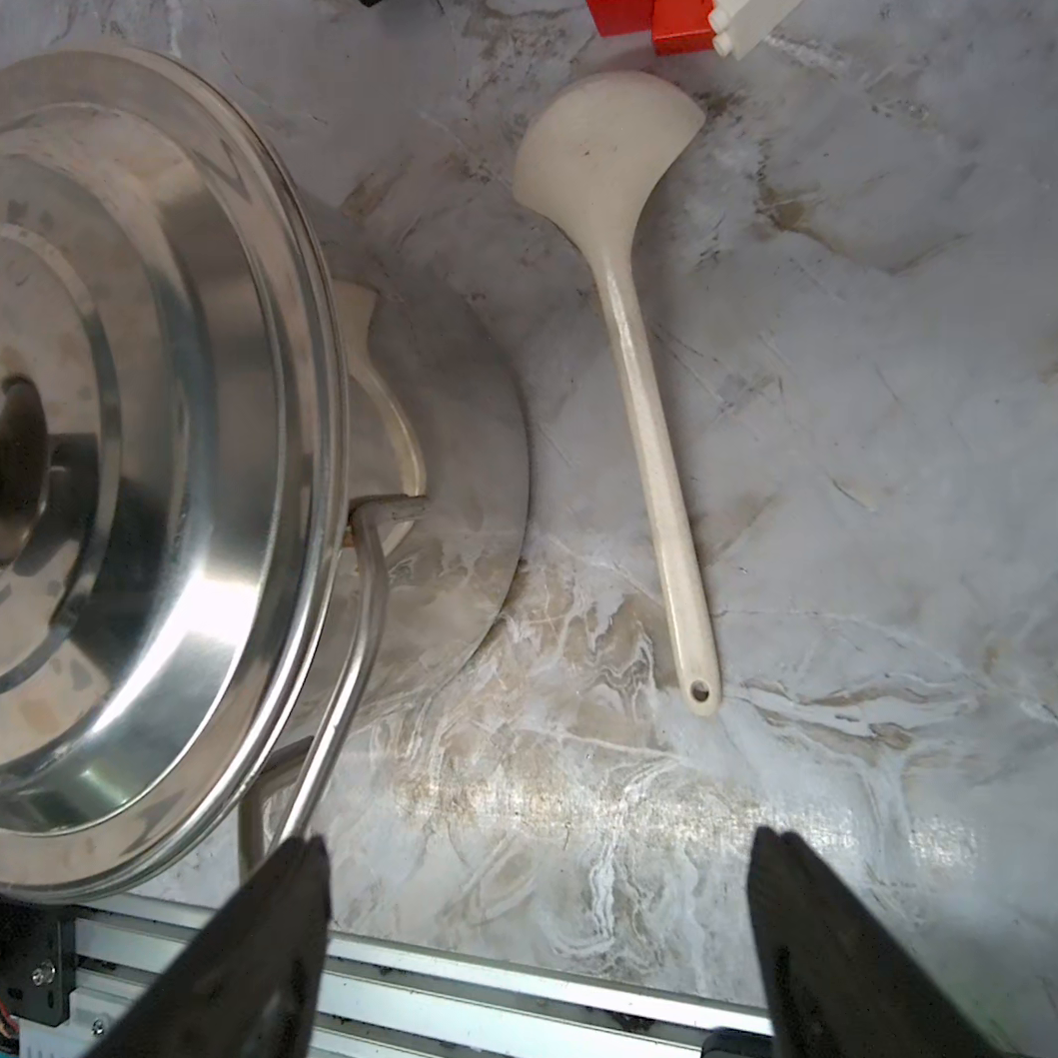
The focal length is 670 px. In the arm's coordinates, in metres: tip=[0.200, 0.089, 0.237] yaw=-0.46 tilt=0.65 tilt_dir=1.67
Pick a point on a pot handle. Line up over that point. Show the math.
Pot handle: pixel (402, 508)
Spot straight below the gripper: (733, 643)
Gap right in the image ≈ -0.088 m
Gap up in the image ≈ 0.052 m
Image right, in the arm's axes = (cos(yaw), sin(yaw)) = (cos(-0.46), sin(-0.46)) = (0.896, -0.444)
Image up, in the arm's axes = (-sin(yaw), cos(yaw)) = (0.444, 0.896)
Move = gap right · image right + gap up · image up = -0.088 · (0.896, -0.444) + 0.052 · (0.444, 0.896) = (-0.056, 0.086) m
Goal = tip + move = (0.200, 0.089) + (-0.056, 0.086) = (0.144, 0.175) m
Length of the move = √((-0.056)² + 0.086²) = 0.103 m
Lined up to begin with (within 0.02 m)? 0.103 ≥ 0.02, so no
